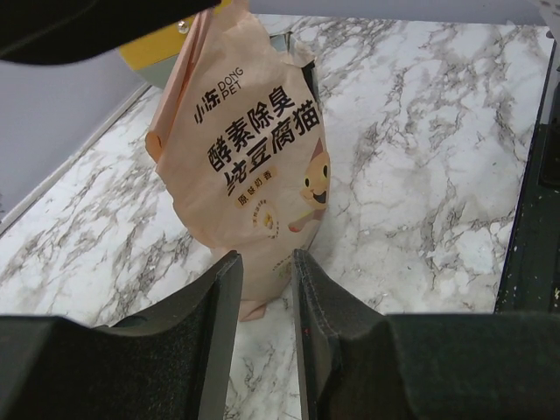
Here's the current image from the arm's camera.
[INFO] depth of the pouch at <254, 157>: 30.1 centimeters.
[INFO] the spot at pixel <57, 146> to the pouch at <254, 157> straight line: 53.9 centimeters.
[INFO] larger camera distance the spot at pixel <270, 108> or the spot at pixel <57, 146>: The spot at pixel <57, 146>.
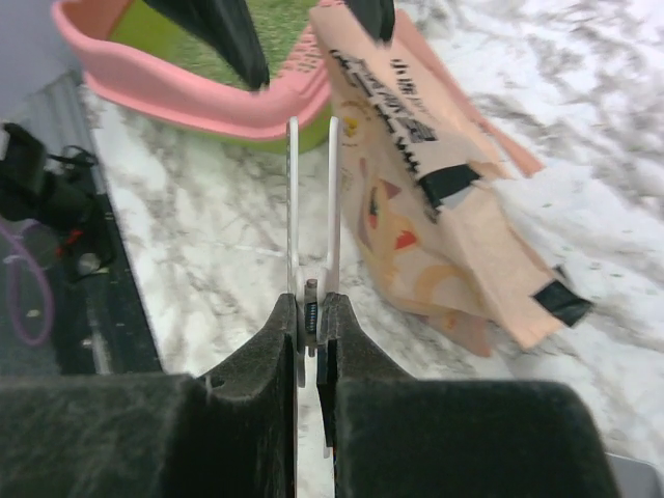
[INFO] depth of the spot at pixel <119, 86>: 46.7 centimeters.
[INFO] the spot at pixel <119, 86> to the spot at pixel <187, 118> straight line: 10.3 centimeters.
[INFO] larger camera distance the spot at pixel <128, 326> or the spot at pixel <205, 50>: The spot at pixel <205, 50>.
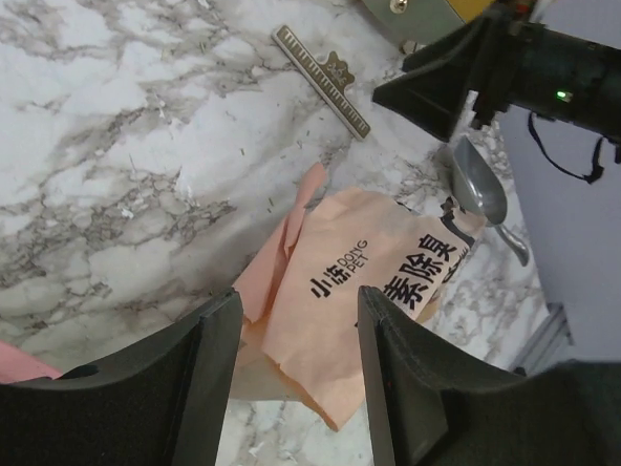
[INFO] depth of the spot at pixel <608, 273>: 70.0 centimeters.
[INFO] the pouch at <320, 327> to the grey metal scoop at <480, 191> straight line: 48.6 centimeters.
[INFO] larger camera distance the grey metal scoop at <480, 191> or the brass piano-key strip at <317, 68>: The grey metal scoop.
